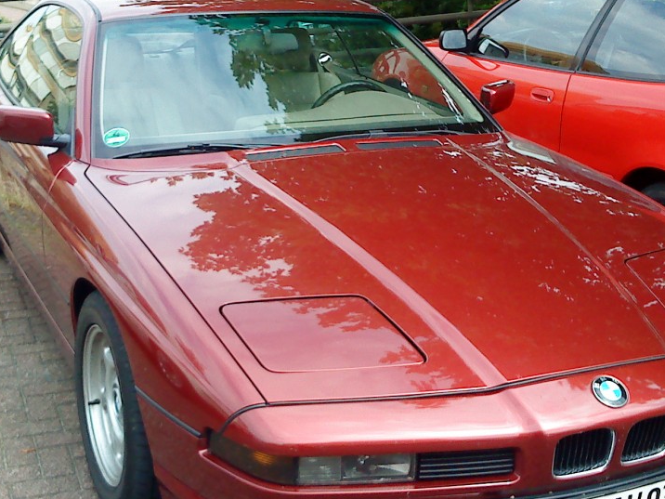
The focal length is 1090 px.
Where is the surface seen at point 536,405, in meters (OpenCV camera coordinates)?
(0.50, 0.38, 2.66)

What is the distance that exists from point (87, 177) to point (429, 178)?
1.18 metres

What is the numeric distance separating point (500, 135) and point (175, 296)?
193 centimetres

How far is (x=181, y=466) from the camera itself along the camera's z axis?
9.39 ft

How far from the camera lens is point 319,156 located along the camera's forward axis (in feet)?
12.8

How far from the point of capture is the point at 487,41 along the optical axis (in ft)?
21.0

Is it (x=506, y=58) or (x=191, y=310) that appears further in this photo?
(x=506, y=58)

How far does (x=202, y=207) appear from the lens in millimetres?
3460

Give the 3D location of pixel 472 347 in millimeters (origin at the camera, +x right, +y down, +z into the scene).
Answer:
(359, 250, 2801)

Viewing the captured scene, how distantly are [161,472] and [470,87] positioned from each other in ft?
13.0

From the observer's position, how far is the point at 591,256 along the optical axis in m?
3.33

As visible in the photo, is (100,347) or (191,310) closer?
(191,310)

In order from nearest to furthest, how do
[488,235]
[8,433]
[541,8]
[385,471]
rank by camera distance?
[385,471] → [488,235] → [8,433] → [541,8]

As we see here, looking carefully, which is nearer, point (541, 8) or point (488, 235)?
point (488, 235)

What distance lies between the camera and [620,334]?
2943mm

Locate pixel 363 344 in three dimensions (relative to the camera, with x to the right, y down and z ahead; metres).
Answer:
(0.08, 0.24, 2.79)

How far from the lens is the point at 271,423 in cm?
257

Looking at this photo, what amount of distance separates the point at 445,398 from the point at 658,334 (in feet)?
2.34

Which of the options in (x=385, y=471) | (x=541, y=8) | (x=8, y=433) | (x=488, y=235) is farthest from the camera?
(x=541, y=8)

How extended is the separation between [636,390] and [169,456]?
4.03 feet

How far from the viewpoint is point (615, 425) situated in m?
2.69

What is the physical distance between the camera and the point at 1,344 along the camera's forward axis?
4940mm

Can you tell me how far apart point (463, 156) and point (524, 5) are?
8.54ft
